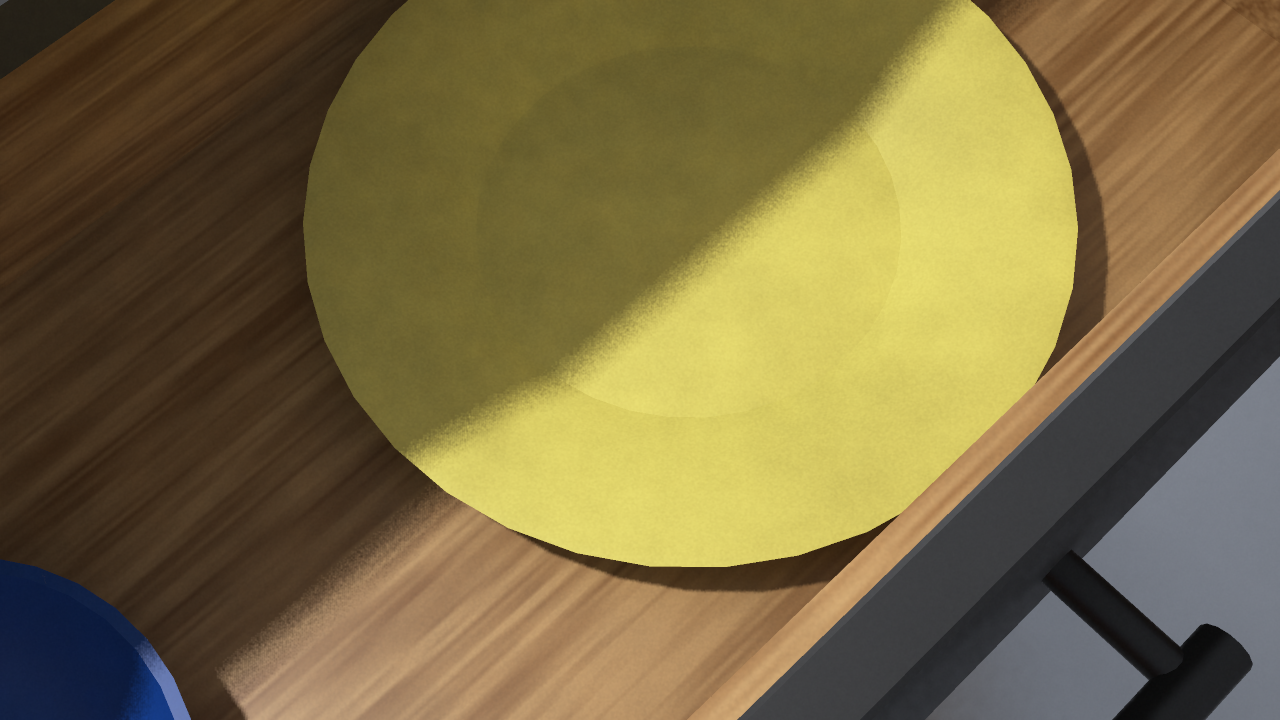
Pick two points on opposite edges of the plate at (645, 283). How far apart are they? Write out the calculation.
True span ≈ 17.8 cm
Edge pixels: (308, 283), (1072, 283)
Apparent span = 1072 − 308 = 764 px
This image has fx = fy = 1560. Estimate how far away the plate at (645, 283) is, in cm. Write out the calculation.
Distance = focal length × true span / apparent span = 1560 × 17.8 / 764 = 36.3 cm
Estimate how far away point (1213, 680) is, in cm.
26.6
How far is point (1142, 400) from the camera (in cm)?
21.9
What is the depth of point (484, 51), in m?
0.397
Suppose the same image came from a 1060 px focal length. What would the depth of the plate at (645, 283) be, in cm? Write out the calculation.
Distance = focal length × true span / apparent span = 1060 × 17.8 / 764 = 24.7 cm
